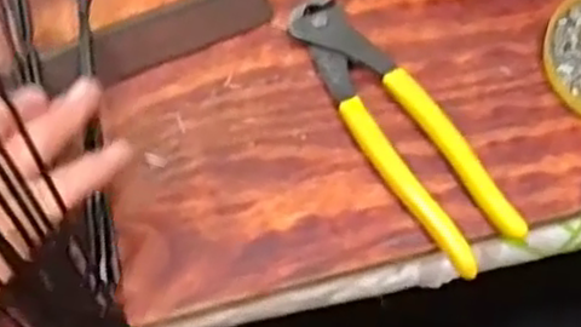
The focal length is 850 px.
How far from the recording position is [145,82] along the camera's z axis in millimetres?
452

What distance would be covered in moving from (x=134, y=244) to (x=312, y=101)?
0.114 meters

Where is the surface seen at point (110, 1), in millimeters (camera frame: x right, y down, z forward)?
(-98, -88, 471)

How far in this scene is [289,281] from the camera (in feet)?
1.350

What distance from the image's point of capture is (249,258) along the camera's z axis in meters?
0.411

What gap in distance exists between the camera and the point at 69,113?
0.391 metres

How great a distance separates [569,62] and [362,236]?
0.491 feet

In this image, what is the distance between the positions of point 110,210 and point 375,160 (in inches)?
5.11

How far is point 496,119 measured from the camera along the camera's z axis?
0.438 metres

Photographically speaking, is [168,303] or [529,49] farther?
[529,49]

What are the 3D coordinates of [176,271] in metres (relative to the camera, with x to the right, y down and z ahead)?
(-0.053, 0.051, 0.411)

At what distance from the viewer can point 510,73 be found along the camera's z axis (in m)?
0.447

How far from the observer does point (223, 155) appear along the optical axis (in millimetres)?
435

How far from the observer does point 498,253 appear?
1.423 feet

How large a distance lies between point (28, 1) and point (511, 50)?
0.862ft

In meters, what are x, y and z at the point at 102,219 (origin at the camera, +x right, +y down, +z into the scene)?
(-0.087, 0.026, 0.406)

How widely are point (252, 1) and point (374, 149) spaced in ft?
0.364

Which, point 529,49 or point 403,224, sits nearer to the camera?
point 403,224

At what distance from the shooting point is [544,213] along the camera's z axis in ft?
1.358

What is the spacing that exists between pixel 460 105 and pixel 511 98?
0.091ft
